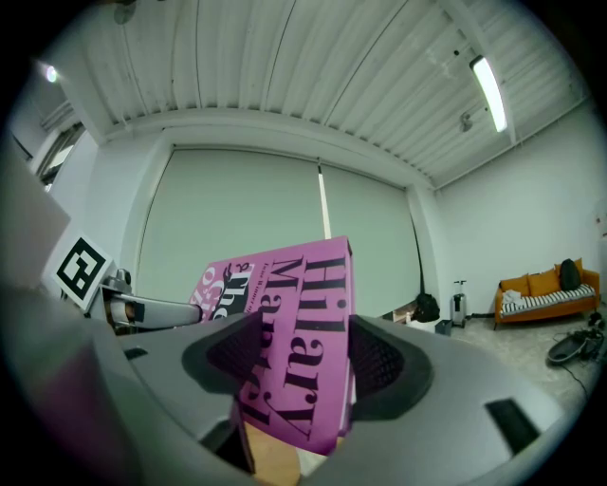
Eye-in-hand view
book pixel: x=294, y=337
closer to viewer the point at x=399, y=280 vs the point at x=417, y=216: The point at x=399, y=280
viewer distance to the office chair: Can't see any office chair
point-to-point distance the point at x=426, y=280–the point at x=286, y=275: 8.6ft
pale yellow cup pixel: Not in this picture
